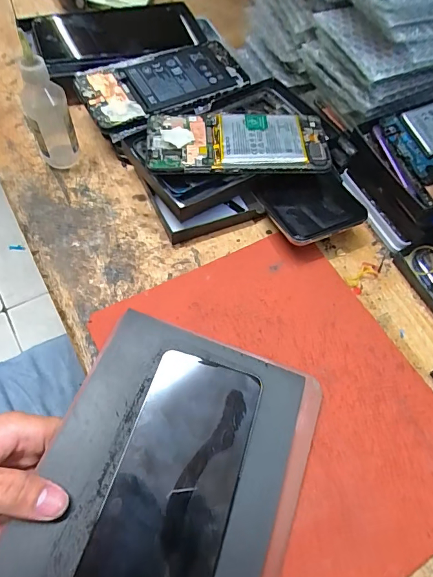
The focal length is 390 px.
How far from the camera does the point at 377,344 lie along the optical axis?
303 mm

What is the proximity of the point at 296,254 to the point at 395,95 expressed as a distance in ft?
0.48

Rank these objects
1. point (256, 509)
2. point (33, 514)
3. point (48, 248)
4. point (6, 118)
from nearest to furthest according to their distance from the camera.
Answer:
point (33, 514), point (256, 509), point (48, 248), point (6, 118)

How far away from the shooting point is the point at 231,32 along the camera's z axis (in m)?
0.48

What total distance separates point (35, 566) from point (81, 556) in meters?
0.03

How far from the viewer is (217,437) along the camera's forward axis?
0.805ft

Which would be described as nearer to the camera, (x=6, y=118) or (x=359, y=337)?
(x=359, y=337)

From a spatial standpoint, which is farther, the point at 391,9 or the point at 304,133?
the point at 304,133

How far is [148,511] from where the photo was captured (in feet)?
0.73

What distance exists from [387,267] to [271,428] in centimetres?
18.3

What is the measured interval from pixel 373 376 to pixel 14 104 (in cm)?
41.8

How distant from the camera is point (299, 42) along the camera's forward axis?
1.217ft

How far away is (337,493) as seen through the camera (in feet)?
0.82

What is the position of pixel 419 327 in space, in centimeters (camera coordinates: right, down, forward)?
(16.6, 3.2, 31.7)

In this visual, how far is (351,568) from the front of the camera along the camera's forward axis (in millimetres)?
229

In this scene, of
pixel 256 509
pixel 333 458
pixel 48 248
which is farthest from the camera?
pixel 48 248

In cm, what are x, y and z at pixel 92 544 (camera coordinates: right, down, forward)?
(-7.0, 14.5, 21.4)

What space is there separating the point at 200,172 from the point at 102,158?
4.30 inches

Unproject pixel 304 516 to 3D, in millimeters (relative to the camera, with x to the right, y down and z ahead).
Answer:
(55, 144, 239)

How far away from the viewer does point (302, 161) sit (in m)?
0.33

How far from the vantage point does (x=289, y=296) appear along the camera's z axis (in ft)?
1.05

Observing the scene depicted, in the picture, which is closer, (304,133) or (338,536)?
(338,536)

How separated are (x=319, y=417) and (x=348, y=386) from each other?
0.03m
